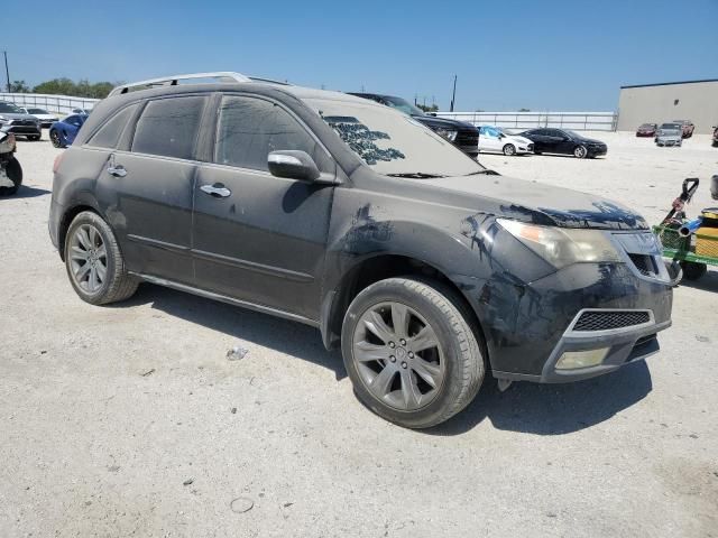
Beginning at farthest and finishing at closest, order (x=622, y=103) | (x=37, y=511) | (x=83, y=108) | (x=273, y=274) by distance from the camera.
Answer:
1. (x=622, y=103)
2. (x=83, y=108)
3. (x=273, y=274)
4. (x=37, y=511)

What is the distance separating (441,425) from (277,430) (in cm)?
90

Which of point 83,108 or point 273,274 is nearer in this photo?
point 273,274

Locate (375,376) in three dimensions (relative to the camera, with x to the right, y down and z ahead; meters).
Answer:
(0.09, 0.60, 3.10)

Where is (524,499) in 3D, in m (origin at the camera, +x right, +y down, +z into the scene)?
(0.74, 1.03, 2.47)

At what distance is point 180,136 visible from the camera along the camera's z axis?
3.93 meters

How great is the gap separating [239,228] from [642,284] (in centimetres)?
234

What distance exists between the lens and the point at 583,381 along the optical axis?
3.64 metres

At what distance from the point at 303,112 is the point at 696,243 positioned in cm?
440

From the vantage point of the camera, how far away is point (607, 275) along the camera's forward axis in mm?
2713

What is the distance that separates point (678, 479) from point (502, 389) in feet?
2.96

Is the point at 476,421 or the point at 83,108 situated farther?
the point at 83,108

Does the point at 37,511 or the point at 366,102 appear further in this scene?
the point at 366,102

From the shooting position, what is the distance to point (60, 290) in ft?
16.5

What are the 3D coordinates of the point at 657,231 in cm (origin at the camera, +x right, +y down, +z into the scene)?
(323, -41, 596)

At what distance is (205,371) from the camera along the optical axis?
3574 millimetres

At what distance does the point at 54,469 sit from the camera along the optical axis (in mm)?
2551

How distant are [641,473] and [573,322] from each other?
82 cm

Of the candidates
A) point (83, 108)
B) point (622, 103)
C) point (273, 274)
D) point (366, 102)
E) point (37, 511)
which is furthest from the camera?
point (622, 103)

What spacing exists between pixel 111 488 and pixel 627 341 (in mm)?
2562

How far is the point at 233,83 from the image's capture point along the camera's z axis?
148 inches

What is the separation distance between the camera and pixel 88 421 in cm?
294

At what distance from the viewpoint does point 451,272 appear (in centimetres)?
274
